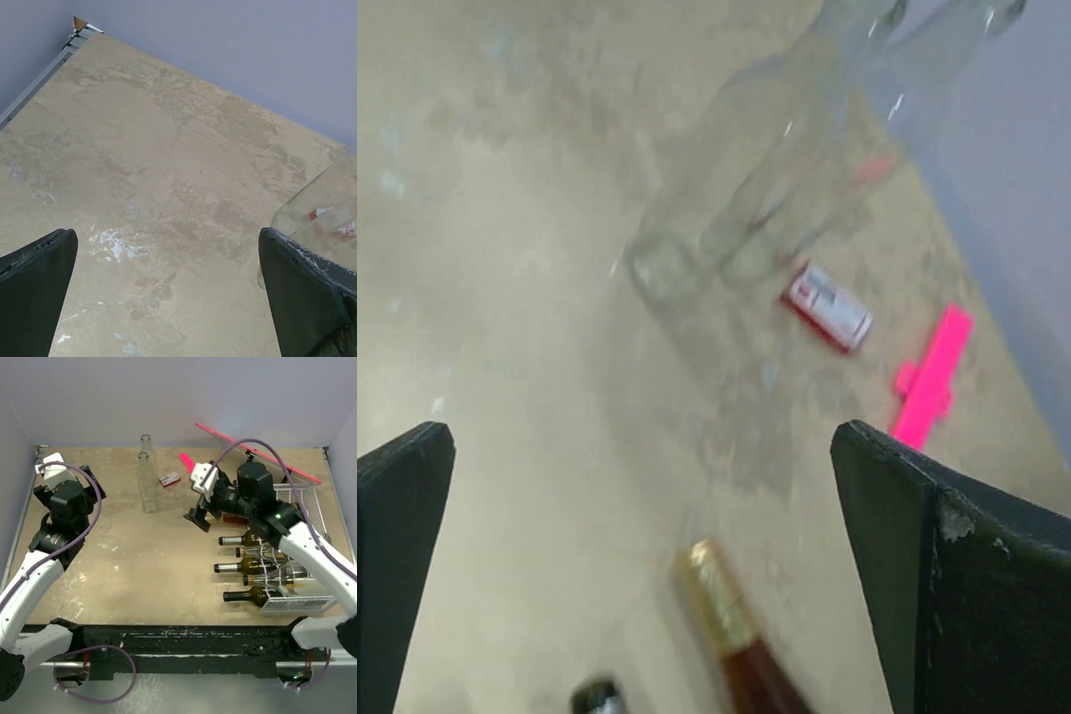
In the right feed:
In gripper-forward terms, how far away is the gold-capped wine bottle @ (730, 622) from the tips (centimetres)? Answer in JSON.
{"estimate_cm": 3.5}
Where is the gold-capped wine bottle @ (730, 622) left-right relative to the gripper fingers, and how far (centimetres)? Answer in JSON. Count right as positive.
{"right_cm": 4.9}
